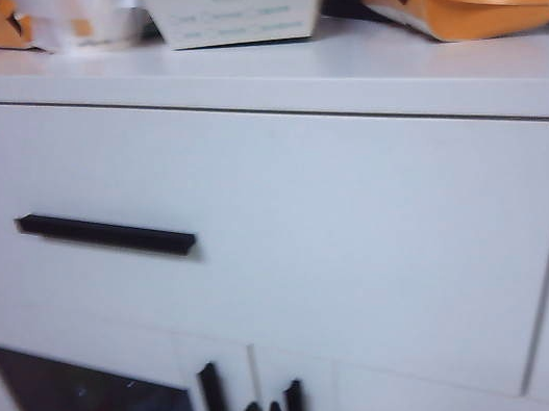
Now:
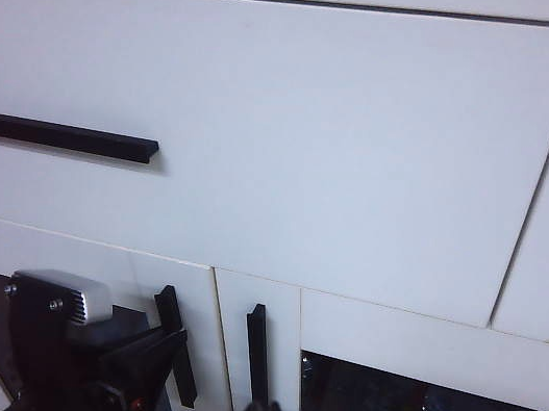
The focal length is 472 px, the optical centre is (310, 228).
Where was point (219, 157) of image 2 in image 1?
[250, 245]
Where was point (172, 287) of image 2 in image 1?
[213, 365]
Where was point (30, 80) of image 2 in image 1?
[81, 188]
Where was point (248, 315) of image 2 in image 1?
[285, 391]
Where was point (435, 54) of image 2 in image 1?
[440, 149]
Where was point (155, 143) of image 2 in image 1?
[192, 236]
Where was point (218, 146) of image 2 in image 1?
[248, 236]
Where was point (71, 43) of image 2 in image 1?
[117, 156]
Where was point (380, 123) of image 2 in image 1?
[395, 209]
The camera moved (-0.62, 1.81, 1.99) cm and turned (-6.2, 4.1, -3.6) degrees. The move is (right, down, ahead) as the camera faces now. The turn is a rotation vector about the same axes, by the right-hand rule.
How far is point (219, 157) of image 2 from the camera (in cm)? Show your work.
In image 1: (250, 245)
Lens distortion: small
Corrected for the turn = (250, 245) rotated by (6.2, -4.1, 3.6) degrees = (216, 189)
Disparity in y = 189 - 157 = 32 px
Pixels from centre = 189 - 228 = -39 px
Depth = (focal length * move down - pixels from centre * move ahead) / disparity = (472 * 1.81 - (-39) * 1.99) / 32 = (854.32 - (-77.61)) / 32 = 931.93 / 32 = 29.1 cm
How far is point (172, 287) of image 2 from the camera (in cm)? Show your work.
In image 1: (213, 365)
Lens distortion: small
Corrected for the turn = (213, 365) rotated by (6.2, -4.1, 3.6) degrees = (173, 306)
Disparity in y = 306 - 287 = 19 px
Pixels from centre = 306 - 228 = 78 px
Depth = (focal length * move down - pixels from centre * move ahead) / disparity = (472 * 1.81 - 78 * 1.99) / 19 = (854.32 - 155.22) / 19 = 699.1 / 19 = 36.8 cm
